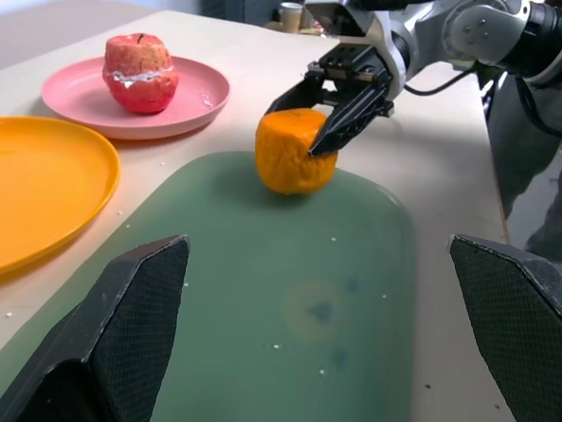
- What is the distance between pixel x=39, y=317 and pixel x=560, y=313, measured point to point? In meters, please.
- 0.245m
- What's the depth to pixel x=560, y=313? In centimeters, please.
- 6.2cm
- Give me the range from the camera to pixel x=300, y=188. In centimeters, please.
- 29.7cm
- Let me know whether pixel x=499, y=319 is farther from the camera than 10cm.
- No
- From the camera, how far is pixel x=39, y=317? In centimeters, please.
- 21.5cm
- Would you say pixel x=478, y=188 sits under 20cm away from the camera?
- No
